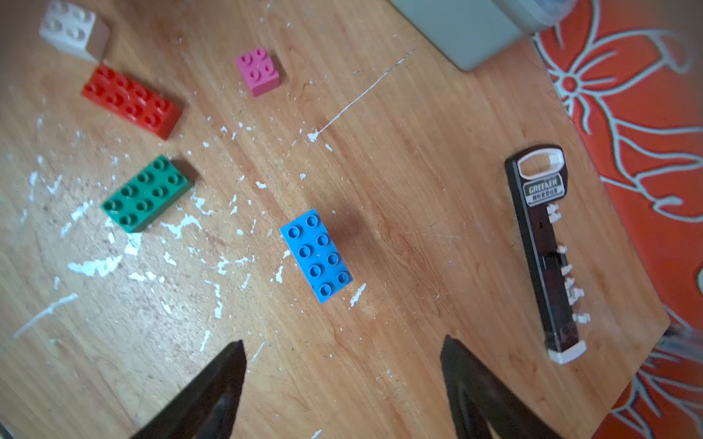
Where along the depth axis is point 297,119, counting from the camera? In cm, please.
27.1 centimetres.

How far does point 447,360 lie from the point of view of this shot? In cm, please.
9.8 centimetres.

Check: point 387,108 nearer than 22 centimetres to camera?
No.

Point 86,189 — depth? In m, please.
0.221 metres.

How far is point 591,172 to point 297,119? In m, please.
0.454 metres.

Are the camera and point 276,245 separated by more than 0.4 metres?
No.

